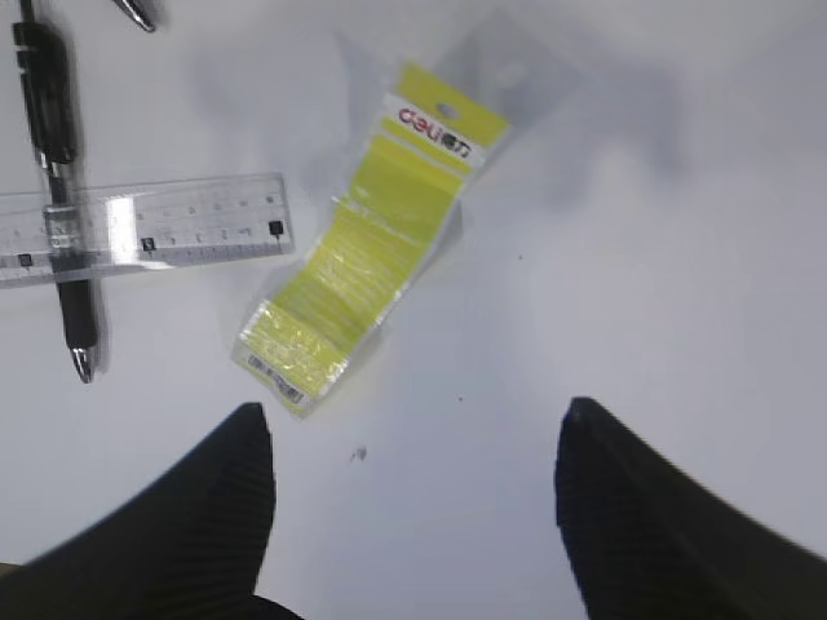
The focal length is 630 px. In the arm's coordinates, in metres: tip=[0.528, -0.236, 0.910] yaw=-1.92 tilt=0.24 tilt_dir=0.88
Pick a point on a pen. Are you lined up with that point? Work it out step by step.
Pen: at (41, 54)
Spot straight below the gripper: (478, 250)
Error right in the image ≈ -0.159 m
Error up in the image ≈ 0.065 m
Image right, in the arm's axes = (cos(yaw), sin(yaw)) = (cos(-1.92), sin(-1.92)) = (-0.342, -0.940)
Image up, in the arm's axes = (-sin(yaw), cos(yaw)) = (0.940, -0.342)
Move = error right × image right + error up × image up = -0.159 × (-0.342, -0.940) + 0.065 × (0.940, -0.342) = (0.115, 0.127) m
New position = tip + move = (0.528, -0.236) + (0.115, 0.127) = (0.643, -0.109) m
Length of the move = √(0.115² + 0.127²) = 0.171 m
Lined up (within 0.02 m)? 0.171 ≥ 0.02, so no
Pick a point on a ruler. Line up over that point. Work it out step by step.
Ruler: at (228, 218)
Spot straight below the gripper: (478, 250)
Error right in the image ≈ -0.095 m
Error up in the image ≈ 0.007 m
Image right, in the arm's axes = (cos(yaw), sin(yaw)) = (cos(-1.92), sin(-1.92)) = (-0.342, -0.940)
Image up, in the arm's axes = (-sin(yaw), cos(yaw)) = (0.940, -0.342)
Move = error right × image right + error up × image up = -0.095 × (-0.342, -0.940) + 0.007 × (0.940, -0.342) = (0.039, 0.087) m
New position = tip + move = (0.528, -0.236) + (0.039, 0.087) = (0.567, -0.149) m
Length of the move = √(0.039² + 0.087²) = 0.095 m
Lined up to begin with (within 0.02 m)? 0.095 ≥ 0.02, so no
